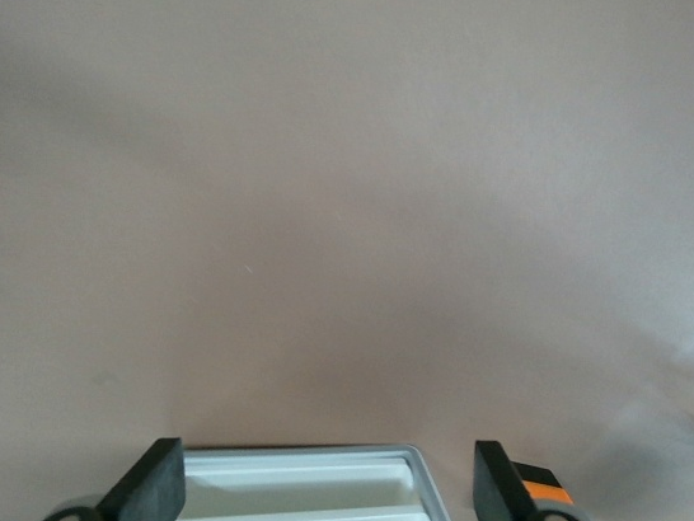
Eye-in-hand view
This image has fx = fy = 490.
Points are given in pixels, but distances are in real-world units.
the spot at <596, 228> distance from the spot at <502, 112> ... 6.4 in
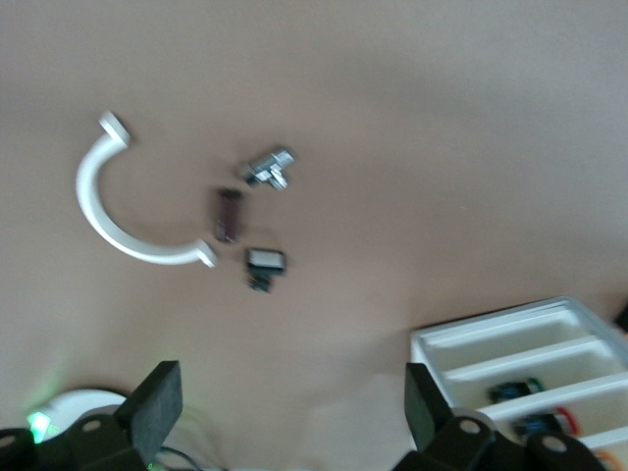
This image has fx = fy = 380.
the cabinet near <519, 339> distance from the spot at <420, 329> ... 6.7 in
